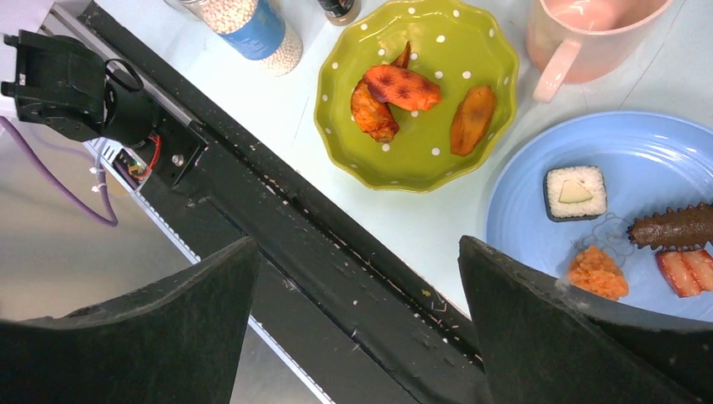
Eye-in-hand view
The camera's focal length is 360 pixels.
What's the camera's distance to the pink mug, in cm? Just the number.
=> 25.1
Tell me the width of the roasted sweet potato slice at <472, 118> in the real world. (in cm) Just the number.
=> 3.2
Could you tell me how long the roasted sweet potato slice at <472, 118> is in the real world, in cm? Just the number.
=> 6.5
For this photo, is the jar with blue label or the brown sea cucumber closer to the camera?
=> brown sea cucumber
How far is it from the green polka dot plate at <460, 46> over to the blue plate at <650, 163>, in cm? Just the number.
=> 18.9
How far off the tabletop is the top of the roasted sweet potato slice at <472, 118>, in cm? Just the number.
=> 2.6
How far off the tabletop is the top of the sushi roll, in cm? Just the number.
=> 2.7
